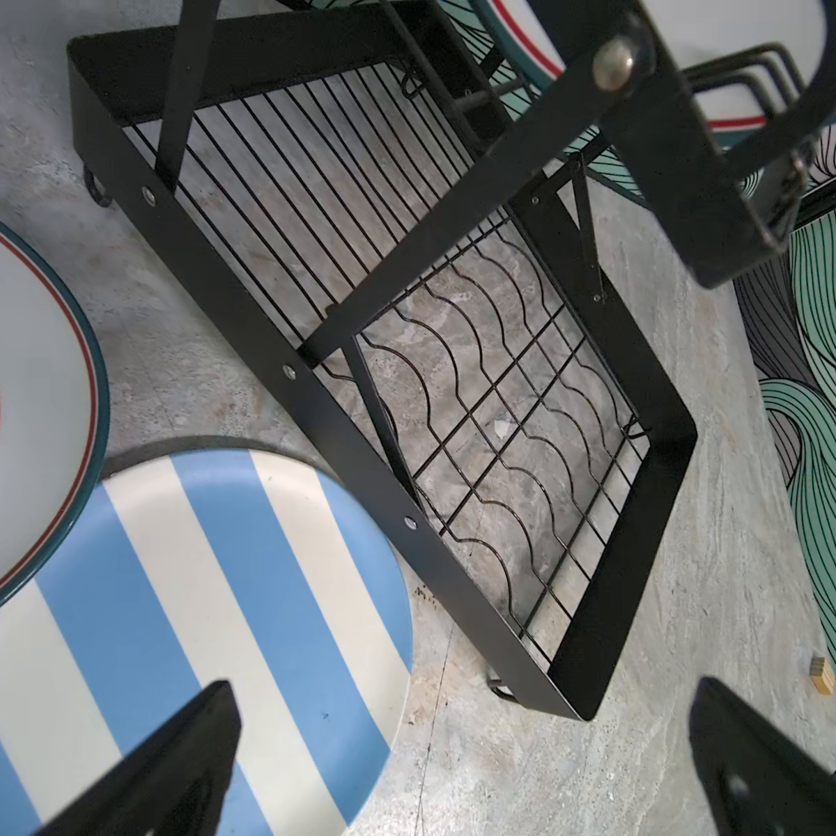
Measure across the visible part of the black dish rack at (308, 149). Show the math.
True size ≈ 44.2 cm
Opposite edges: (80, 155), (674, 389)
Size in the image = √((674 − 80)² + (389 − 155)²) = 638 px
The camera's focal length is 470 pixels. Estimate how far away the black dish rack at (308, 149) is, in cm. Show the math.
Distance = focal length × true size ÷ size in the image = 470 × 44.2 ÷ 638 = 32.6 cm
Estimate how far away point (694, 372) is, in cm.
61.5
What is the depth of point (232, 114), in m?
0.30
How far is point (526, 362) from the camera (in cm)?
39.5
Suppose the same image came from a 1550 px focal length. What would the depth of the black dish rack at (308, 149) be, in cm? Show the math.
Distance = focal length × true size ÷ size in the image = 1550 × 44.2 ÷ 638 = 107.4 cm
